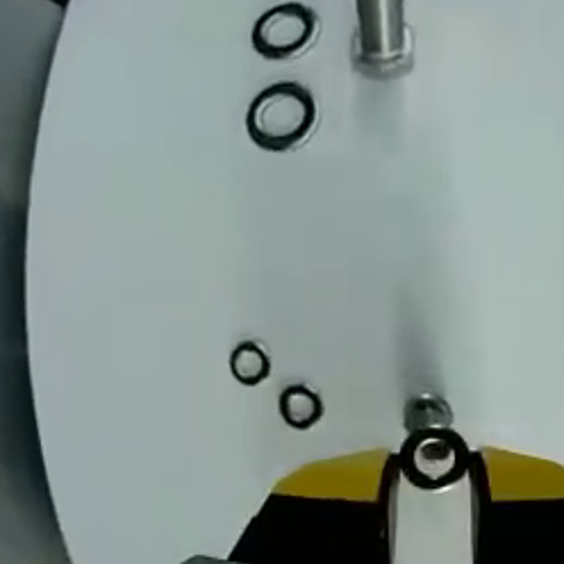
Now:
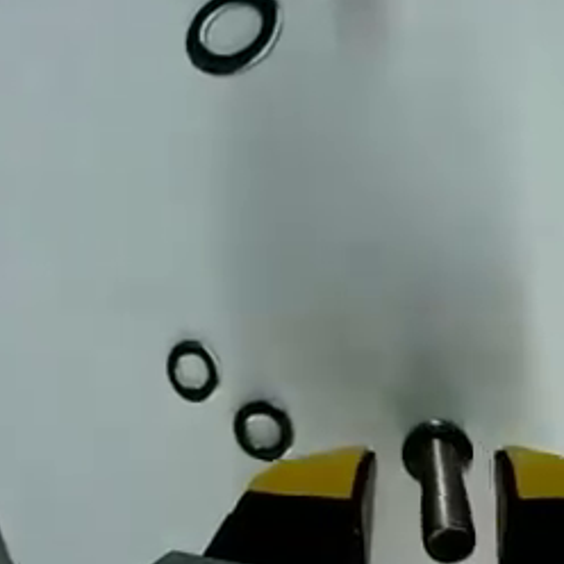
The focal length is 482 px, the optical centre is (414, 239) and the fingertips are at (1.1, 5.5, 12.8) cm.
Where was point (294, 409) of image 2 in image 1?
[325, 391]
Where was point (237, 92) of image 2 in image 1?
[285, 164]
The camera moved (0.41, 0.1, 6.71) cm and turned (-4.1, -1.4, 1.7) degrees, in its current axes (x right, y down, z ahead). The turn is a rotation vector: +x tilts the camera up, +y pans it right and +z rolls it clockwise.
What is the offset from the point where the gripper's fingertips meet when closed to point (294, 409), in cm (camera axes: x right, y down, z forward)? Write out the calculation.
Match in image 1: (325, 391)
Lens distortion: noticeable, but triangulation still works here
With the camera's turn undone = (325, 391) rotated by (4.1, 1.4, -1.7) degrees = (343, 356)
Disparity in y = 356 - 409 = -53 px
Pixels from centre = 356 - 239 = 117 px
Depth = (focal length * move down - pixels from centre * move ahead) / disparity = (482 * 0.1 - 117 * 6.71) / (-53) = (48.2 - 785.07) / (-53) = -736.87 / (-53) = 13.9 cm
Right of the camera: about -3.7 cm
Down from the camera: about 5.3 cm
Offset = (right, down, depth) - fingertips = (-3.7, 5.3, 13.9) - (1.1, 5.5, 12.8) = (-4.8, -0.2, 1.1) cm
Would the fingertips close on that exact spot? maybe
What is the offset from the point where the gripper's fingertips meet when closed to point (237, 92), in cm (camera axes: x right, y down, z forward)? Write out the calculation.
Match in image 1: (285, 164)
Lens distortion: too large to triangulate
Depth by eye: about 14.8 cm
Right of the camera: about -5.9 cm
Down from the camera: about -4.9 cm
Offset = (right, down, depth) - fingertips = (-5.9, -4.9, 14.8) - (1.1, 5.5, 12.8) = (-7.0, -10.4, 2.0) cm
Would the fingertips close on that exact spot? no
